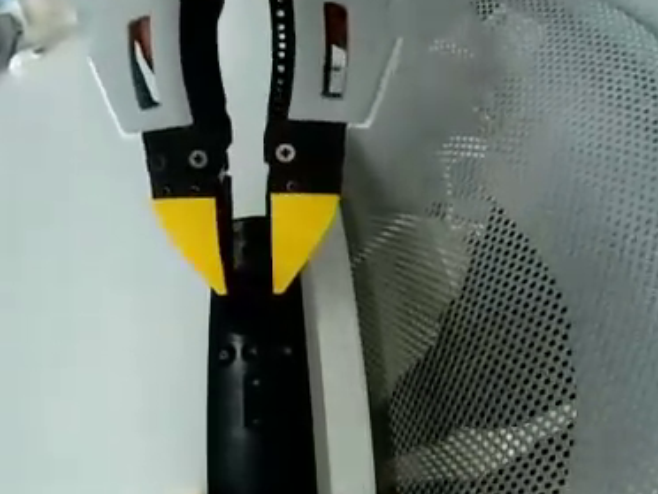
In the real scene, the spot at 36,208 and the spot at 59,464 are separated by 164 millimetres, point to point.
Between the spot at 105,193 and the spot at 220,418, the one that comes first in depth is the spot at 220,418.
The nearer to the camera, of the spot at 13,422 and the spot at 363,209, is the spot at 13,422.
Between the spot at 59,464 and the spot at 402,342, the nearer to the camera turns out to be the spot at 59,464.
The photo places the spot at 36,208 at a depth of 187 millimetres.
The distance from the spot at 13,422 to the spot at 105,193 is 141 millimetres.
The straight-line distance between the spot at 402,342 and the spot at 220,418 is 95 millimetres.
